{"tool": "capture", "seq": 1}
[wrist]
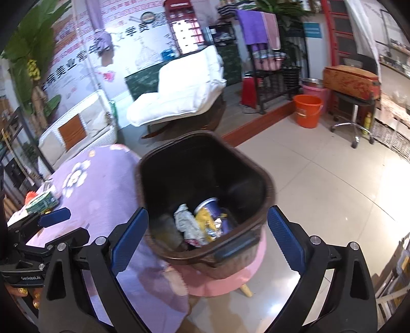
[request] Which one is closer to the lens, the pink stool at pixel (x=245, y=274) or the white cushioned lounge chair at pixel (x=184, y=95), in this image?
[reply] It's the pink stool.
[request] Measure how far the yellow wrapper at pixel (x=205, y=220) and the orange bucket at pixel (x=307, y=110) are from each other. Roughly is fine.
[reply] roughly 130 centimeters
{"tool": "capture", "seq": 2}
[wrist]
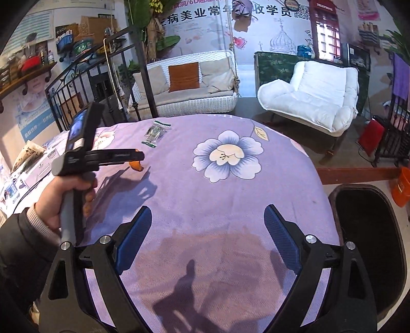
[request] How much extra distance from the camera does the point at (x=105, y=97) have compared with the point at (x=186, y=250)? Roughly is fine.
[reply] I'd say 120 centimeters.
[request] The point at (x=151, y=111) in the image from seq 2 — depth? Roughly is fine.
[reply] The point at (x=151, y=111) in the image from seq 2 sits about 87 centimeters away.
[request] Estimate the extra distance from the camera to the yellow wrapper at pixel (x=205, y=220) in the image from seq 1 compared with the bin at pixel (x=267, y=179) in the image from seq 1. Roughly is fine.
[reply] It's 24 centimeters farther away.
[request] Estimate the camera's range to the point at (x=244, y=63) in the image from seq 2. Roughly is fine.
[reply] About 201 centimeters.
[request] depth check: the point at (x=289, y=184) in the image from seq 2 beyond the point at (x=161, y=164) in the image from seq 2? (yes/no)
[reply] no
